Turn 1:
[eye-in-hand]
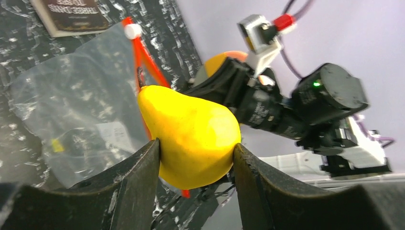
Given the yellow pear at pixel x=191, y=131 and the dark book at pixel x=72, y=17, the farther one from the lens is the dark book.
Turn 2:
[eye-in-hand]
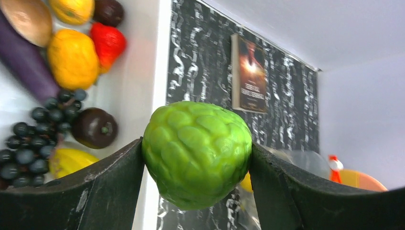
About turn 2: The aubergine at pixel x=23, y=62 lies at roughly 26.1 centimeters from the camera.
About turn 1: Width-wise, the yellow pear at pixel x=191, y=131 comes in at 5.3 centimeters.
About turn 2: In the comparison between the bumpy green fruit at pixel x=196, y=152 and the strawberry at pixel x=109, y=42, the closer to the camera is the bumpy green fruit.
